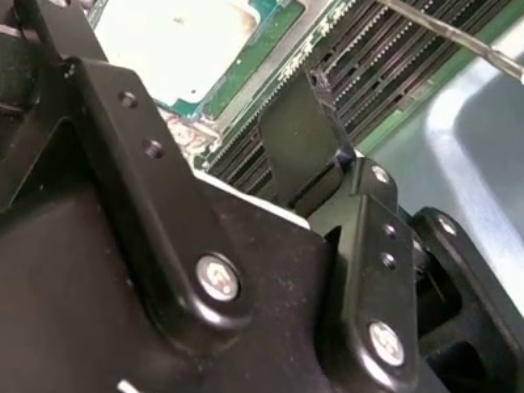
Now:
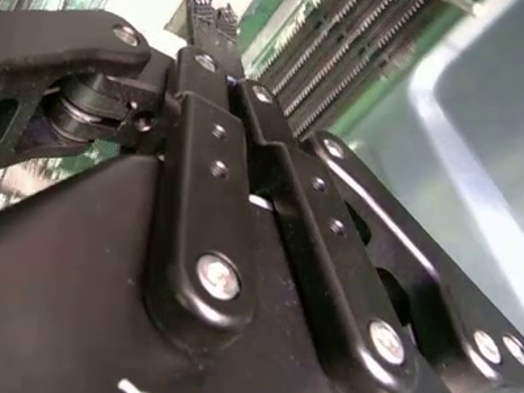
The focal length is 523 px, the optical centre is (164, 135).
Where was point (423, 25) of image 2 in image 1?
[443, 57]
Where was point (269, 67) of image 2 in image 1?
[271, 99]
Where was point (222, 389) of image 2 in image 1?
on the gripper
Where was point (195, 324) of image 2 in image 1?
on the gripper
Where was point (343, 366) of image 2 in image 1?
on the gripper
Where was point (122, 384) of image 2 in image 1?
on the gripper
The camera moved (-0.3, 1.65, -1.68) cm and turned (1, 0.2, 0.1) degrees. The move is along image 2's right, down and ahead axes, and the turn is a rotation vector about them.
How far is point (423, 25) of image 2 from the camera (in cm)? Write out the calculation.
Same point in image 1: (443, 57)
Lens distortion: small
Corrected for the turn = (443, 57) rotated by (-1, -0.2, -0.1) degrees = (440, 66)
Shift in y = 66 − 25 = 41 px
Pixels from centre = 66 − 135 = -69 px
Depth = (focal length × move down − pixels from centre × move ahead) ÷ shift = (523 × 1.65 − (-69) × (-1.68)) ÷ 41 = (862.95 − 115.92) ÷ 41 = 747.03 ÷ 41 = 18.2 cm
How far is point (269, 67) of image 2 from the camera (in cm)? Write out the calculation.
Same point in image 1: (271, 99)
Lens distortion: small
Corrected for the turn = (271, 99) rotated by (-1, -0.2, -0.1) degrees = (269, 108)
Shift in y = 108 − 67 = 41 px
Pixels from centre = 108 − 135 = -27 px
Depth = (focal length × move down − pixels from centre × move ahead) ÷ shift = (523 × 1.65 − (-27) × (-1.68)) ÷ 41 = (862.95 − 45.36) ÷ 41 = 817.59 ÷ 41 = 19.9 cm
